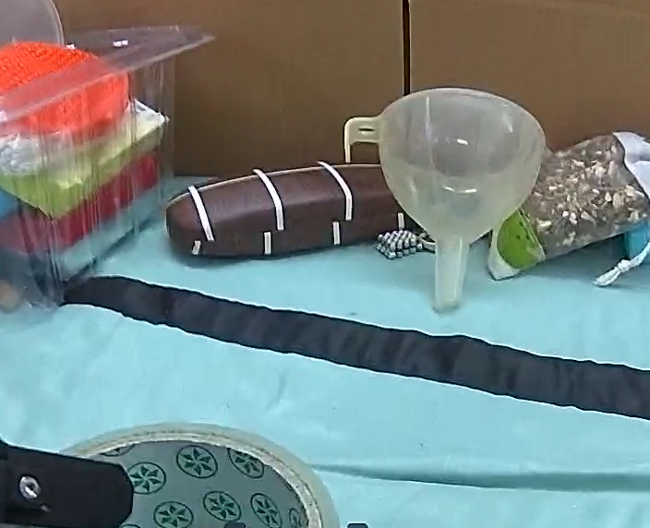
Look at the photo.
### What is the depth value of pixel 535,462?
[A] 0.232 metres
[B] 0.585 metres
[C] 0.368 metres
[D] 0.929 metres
[A]

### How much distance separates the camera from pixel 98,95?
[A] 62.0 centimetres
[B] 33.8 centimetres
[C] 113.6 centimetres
[B]

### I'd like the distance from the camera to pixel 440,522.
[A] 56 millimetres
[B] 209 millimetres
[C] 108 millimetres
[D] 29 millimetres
[B]

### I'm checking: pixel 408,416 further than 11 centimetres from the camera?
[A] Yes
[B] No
[A]

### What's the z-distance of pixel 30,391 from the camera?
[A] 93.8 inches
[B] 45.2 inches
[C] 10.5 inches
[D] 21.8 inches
[C]

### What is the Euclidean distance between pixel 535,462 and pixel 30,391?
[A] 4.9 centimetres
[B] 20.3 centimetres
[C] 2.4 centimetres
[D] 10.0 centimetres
[B]

